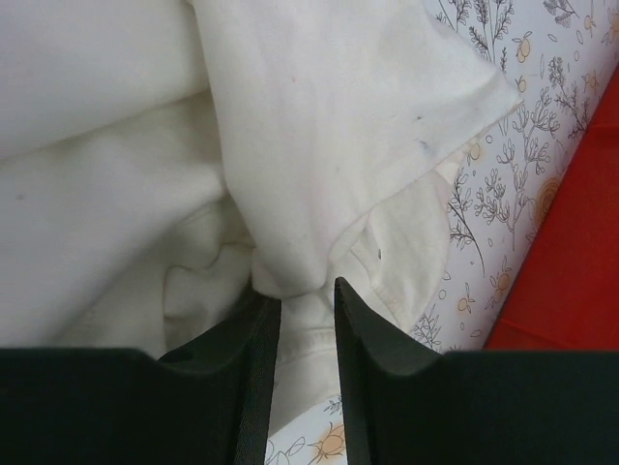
Question: Report the depth value at the surface at (x=577, y=106). (Unit: inches)
Answer: approx. 10.1 inches

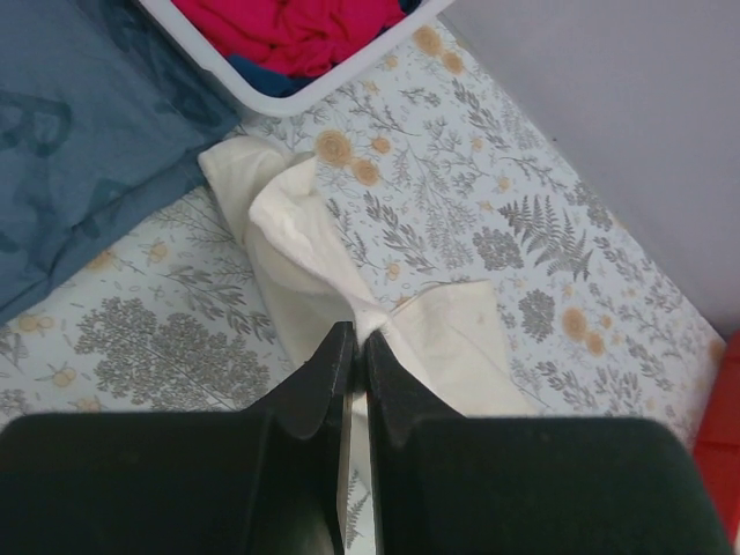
Question: Report the depth value at the surface at (x=241, y=244). (Unit: inches)
Answer: approx. 15.7 inches

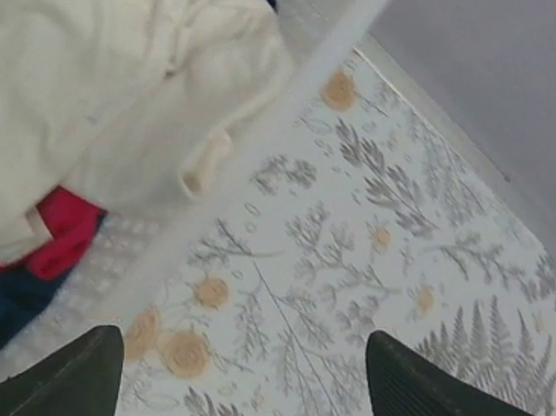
Question: Report the depth value at the surface at (x=385, y=141). (Unit: inches)
Answer: approx. 16.8 inches

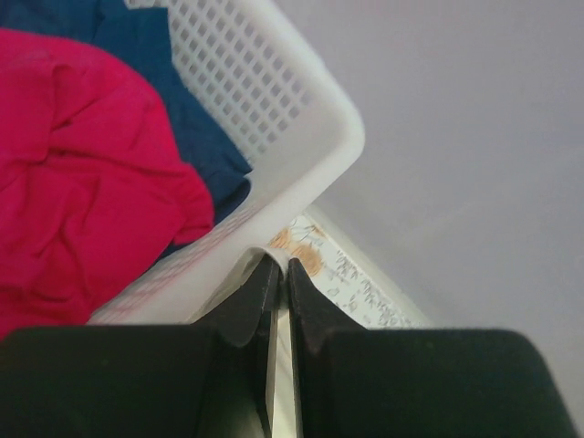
Question: Report the depth value at the surface at (x=276, y=95). (Unit: inches)
Answer: approx. 10.0 inches

